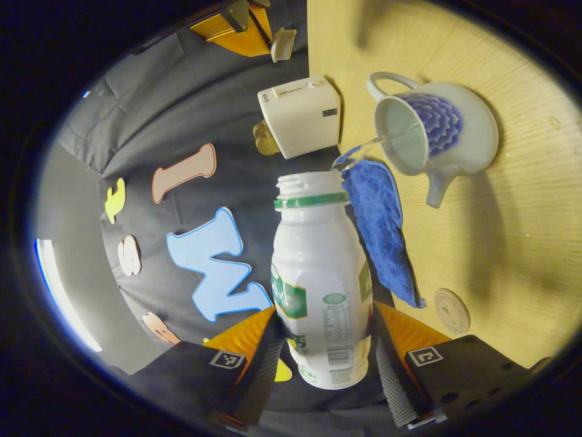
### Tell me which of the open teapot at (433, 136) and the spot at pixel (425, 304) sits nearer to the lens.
The open teapot at (433, 136)

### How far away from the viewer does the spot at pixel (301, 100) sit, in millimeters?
315 mm

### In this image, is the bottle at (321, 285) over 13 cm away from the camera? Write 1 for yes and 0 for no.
0

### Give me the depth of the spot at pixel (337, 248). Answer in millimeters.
88 mm

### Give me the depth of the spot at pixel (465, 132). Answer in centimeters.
6.5 cm

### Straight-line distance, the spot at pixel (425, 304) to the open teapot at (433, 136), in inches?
14.8 in

